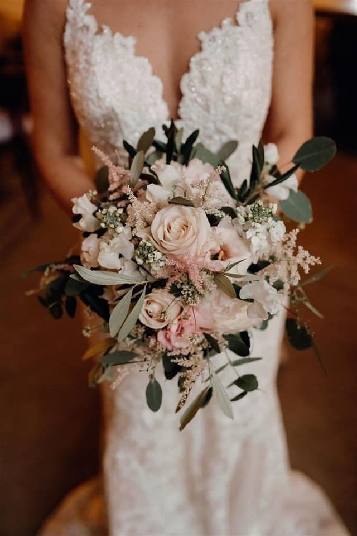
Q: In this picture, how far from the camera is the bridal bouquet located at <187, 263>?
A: 95.9 cm.
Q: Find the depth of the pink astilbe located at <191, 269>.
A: 95.7 cm.
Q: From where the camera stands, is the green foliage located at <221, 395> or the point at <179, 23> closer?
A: The green foliage located at <221, 395>.
